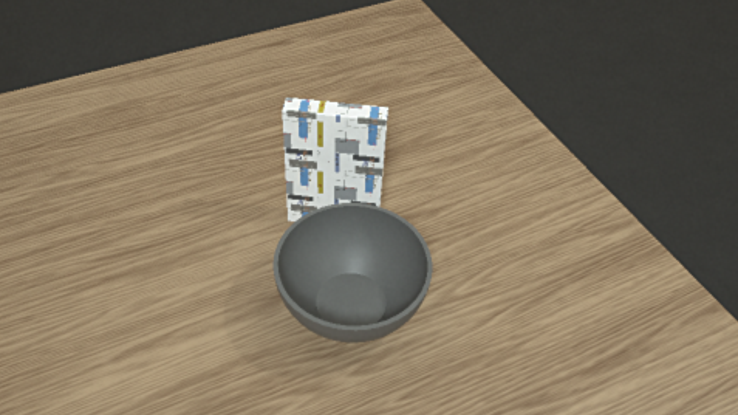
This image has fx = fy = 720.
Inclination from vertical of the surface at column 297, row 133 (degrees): 0
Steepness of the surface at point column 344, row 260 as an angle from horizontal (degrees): 44
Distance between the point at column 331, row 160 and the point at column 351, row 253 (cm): 7.3
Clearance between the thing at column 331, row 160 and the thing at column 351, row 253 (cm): 2.1
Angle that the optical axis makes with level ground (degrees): 48
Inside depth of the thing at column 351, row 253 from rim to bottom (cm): 4.8
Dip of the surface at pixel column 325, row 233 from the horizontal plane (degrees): 67
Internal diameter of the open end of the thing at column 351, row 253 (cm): 10.4
